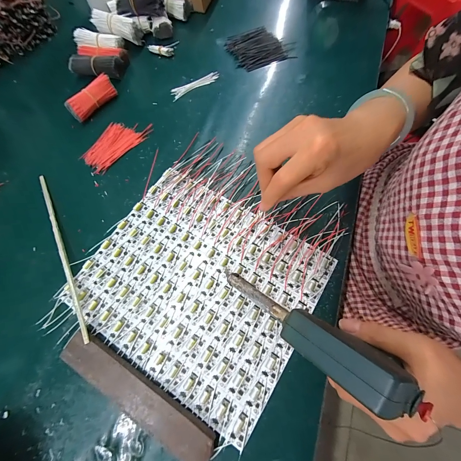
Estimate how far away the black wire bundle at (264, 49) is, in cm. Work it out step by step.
Edges: (235, 62), (294, 44)
True size ≈ 12.4 cm
Size in pixels = √((294 − 235)² + (62 − 44)²) = 62 px
Focal length ≈ 230 px
Depth = focal length × true size / size in pixels = 230 × 12.4 / 62 = 46.0 cm
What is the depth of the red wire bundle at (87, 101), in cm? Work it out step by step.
Edges: (71, 114), (111, 83)
True size ≈ 9.1 cm
Size in pixels = √((111 − 71)² + (114 − 83)²) = 51 px
Depth = focal length × true size / size in pixels = 230 × 9.1 / 51 = 41.0 cm
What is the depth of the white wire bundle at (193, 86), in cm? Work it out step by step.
Edges: (172, 95), (218, 72)
True size ≈ 9.8 cm
Size in pixels = √((218 − 172)² + (95 − 72)²) = 51 px
Depth = focal length × true size / size in pixels = 230 × 9.8 / 51 = 44.2 cm
